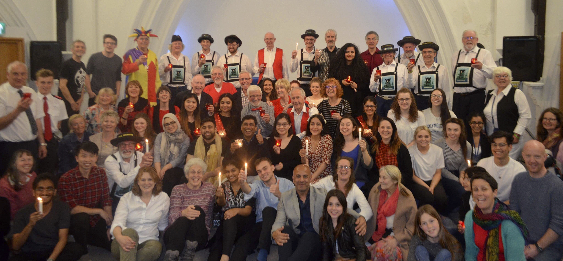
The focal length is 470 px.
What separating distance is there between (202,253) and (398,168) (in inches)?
74.0

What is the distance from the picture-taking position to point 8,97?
4379 millimetres

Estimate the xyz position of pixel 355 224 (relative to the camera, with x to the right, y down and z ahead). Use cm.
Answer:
(56, 72, 359)

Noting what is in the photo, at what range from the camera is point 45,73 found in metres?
4.77

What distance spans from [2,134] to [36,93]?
0.56 metres

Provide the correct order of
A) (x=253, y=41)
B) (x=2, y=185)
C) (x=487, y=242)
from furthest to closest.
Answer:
(x=253, y=41) > (x=2, y=185) > (x=487, y=242)

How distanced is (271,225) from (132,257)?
1112mm

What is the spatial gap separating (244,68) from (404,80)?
7.16ft

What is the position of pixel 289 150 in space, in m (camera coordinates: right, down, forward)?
(0.08, 0.19, 4.64)

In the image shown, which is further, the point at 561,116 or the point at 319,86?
the point at 319,86

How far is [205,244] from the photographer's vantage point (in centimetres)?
392

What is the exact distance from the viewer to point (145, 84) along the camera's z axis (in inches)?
234

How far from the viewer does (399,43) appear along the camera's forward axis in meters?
6.42

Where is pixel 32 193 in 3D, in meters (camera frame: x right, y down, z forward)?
(-2.11, 0.54, 3.97)

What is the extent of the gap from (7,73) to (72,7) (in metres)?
1.94

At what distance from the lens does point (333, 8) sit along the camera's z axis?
8.66 m

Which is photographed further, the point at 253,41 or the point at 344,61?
the point at 253,41

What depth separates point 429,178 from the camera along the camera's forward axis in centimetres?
445

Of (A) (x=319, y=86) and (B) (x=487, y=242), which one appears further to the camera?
(A) (x=319, y=86)

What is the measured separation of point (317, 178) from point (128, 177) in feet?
5.70

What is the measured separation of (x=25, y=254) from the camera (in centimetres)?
362

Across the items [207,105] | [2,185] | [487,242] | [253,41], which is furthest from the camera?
[253,41]

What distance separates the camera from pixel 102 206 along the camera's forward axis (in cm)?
413
